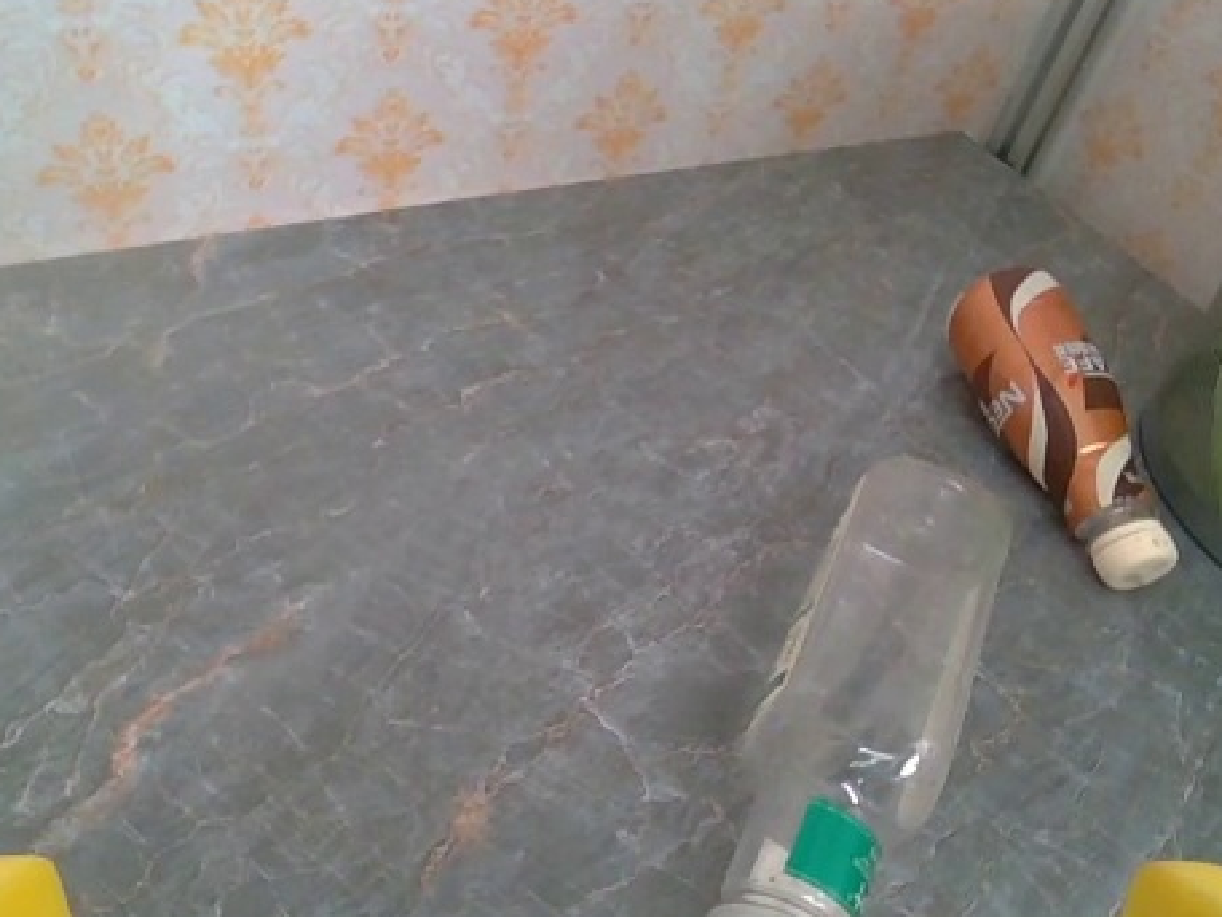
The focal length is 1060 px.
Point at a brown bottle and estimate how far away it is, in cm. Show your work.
Position in the image: (1041, 382)
Endpoints: (989, 278), (1141, 582)
Span in pixels = sqrt((1141 - 989)^2 + (582 - 278)^2) = 340 px
Actual span: about 16.4 cm
Distance = focal length * actual span / span in pixels = 1060 * 16.4 / 340 = 51.1 cm
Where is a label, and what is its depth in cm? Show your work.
Position in the image: (834, 853)
Endpoints: (795, 845), (871, 871)
Span in pixels = sqrt((871 - 795)^2 + (871 - 845)^2) = 80 px
Actual span: about 2.5 cm
Distance = focal length * actual span / span in pixels = 1060 * 2.5 / 80 = 33.1 cm
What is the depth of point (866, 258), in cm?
62.5
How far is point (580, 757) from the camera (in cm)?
36.7
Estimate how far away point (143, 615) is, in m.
0.376
